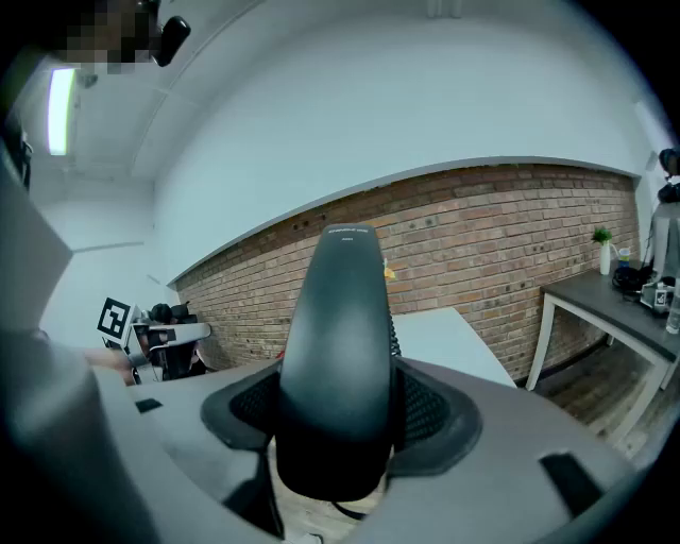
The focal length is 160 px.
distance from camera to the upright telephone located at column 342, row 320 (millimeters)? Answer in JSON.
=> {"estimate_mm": 90}
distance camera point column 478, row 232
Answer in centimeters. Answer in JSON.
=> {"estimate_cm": 62.8}
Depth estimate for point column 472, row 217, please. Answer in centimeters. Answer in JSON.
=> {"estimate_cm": 62.6}
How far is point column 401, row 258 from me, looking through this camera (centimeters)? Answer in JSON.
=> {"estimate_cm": 77.2}
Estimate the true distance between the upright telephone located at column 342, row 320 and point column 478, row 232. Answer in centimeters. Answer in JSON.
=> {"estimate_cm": 88.8}
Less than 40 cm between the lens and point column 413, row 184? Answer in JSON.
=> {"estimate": false}
